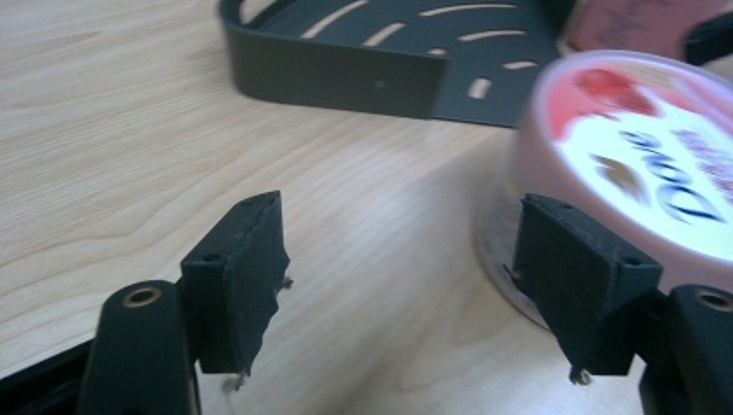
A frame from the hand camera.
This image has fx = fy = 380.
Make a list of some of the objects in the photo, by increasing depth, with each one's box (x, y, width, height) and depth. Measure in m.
- pink round container: [479, 50, 254, 273], 0.114 m
- pink object: [569, 0, 159, 61], 0.236 m

